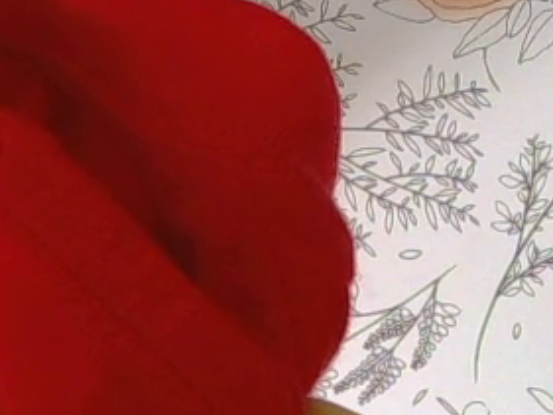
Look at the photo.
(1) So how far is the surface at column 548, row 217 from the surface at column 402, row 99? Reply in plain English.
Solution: Around 1.9 inches.
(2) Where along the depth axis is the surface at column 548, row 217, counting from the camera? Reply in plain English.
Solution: Estimated at 8.0 inches.
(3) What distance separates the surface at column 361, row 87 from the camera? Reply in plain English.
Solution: Depth: 7.9 inches.
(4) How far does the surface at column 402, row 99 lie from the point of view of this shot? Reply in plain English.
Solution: It's 7.9 inches away.
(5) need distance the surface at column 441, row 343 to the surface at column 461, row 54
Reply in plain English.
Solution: roughly 3.0 inches
